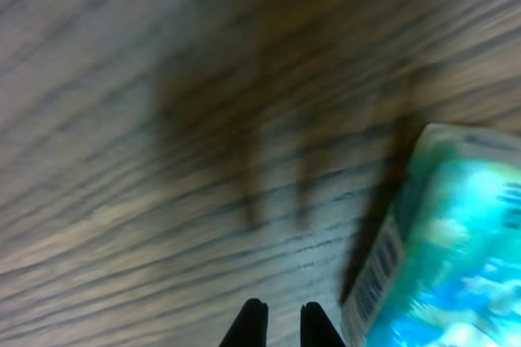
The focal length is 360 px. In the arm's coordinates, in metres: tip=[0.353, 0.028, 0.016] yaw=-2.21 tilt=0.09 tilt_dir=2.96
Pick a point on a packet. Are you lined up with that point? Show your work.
Packet: at (509, 241)
Spot straight below the gripper: (290, 260)
Gap right in the picture ≈ 0.048 m
Gap up in the picture ≈ 0.028 m
Picture right, in the arm's axes = (cos(yaw), sin(yaw)) = (cos(-2.21), sin(-2.21)) = (-0.597, -0.803)
Picture up, in the arm's axes = (-sin(yaw), cos(yaw)) = (0.803, -0.597)
Move = gap right · picture right + gap up · picture up = 0.048 · (-0.597, -0.803) + 0.028 · (0.803, -0.597) = (-0.006, -0.055) m
New position = tip + move = (0.353, 0.028) + (-0.006, -0.055) = (0.347, -0.027) m
Length of the move = √((-0.006)² + (-0.055)²) = 0.055 m
Lined up (within 0.02 m)? 0.055 ≥ 0.02, so no
